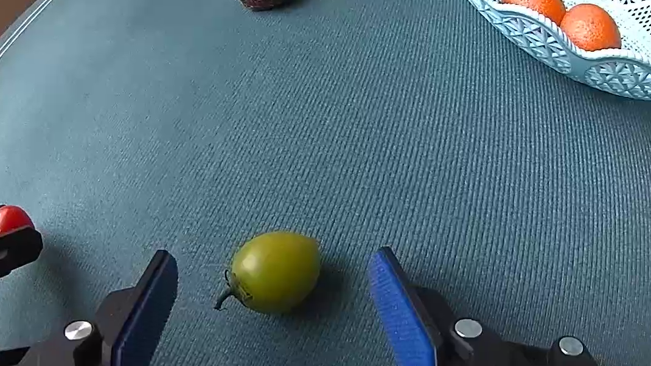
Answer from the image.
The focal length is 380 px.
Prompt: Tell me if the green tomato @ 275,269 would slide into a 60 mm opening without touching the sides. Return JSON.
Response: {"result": true}

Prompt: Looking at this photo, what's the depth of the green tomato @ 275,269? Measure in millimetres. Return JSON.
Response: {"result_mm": 115}

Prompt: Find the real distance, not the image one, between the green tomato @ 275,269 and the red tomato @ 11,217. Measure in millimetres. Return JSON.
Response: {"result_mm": 137}

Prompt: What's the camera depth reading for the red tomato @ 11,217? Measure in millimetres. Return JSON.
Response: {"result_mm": 152}

